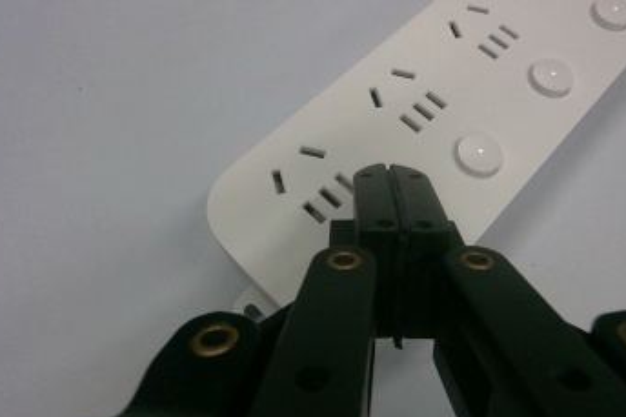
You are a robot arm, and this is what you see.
> The power strip at <463, 101> is how far from the round white button at <552, 77>?
A. 62 millimeters B. 33 millimeters
B. 33 millimeters
> Verify: width of the round white button at <552, 77> > 40 millimeters?
A. Yes B. No
B. No
> Please tell me the depth of the power strip at <463, 101> as seen from the camera.
A. 47 millimeters B. 131 millimeters C. 66 millimeters D. 93 millimeters
B. 131 millimeters
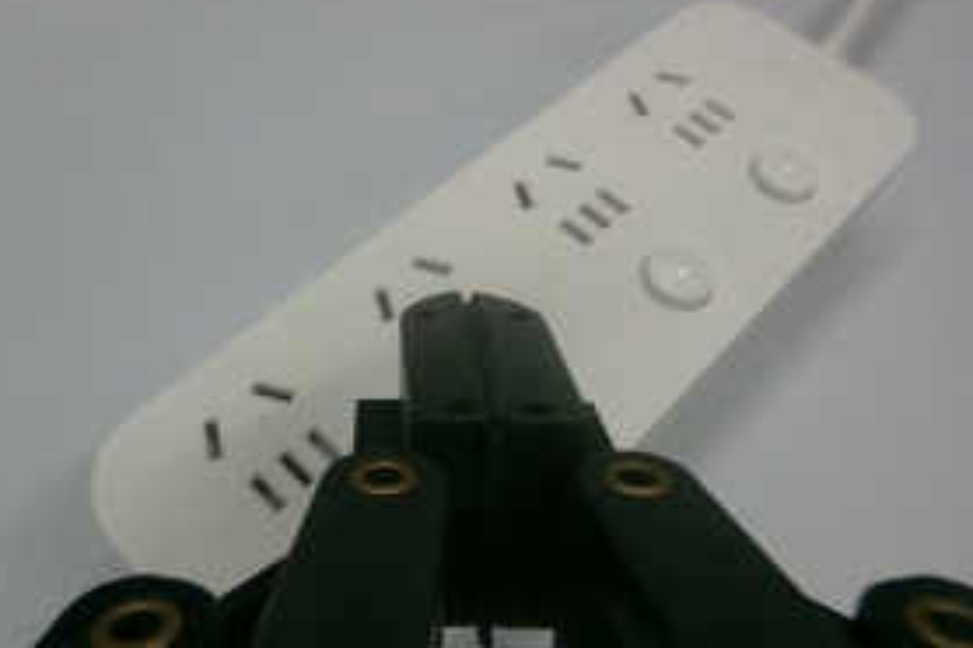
> The power strip at <642, 215> is how far from the round white button at <677, 274>, in millimetres?
18 millimeters
> Please tell me the depth of the round white button at <677, 274> as seen from the camera.
A. 223 millimeters B. 158 millimeters
B. 158 millimeters
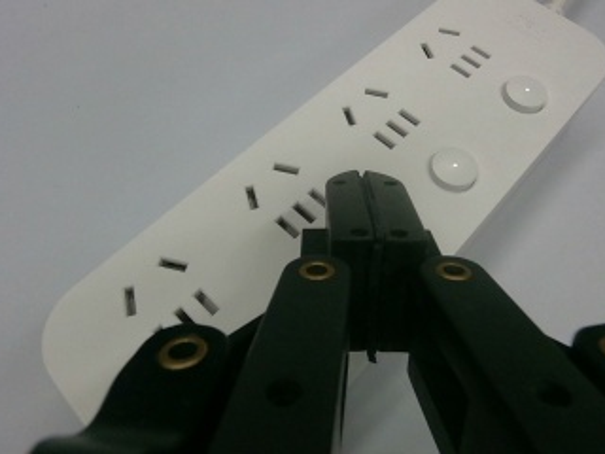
> The round white button at <522, 89> is how far from the power strip at <449, 108>, in millimetres?
28 millimeters
> Please tell me the depth of the power strip at <449, 108> as seen from the camera.
A. 139 millimeters B. 275 millimeters C. 546 millimeters
A. 139 millimeters
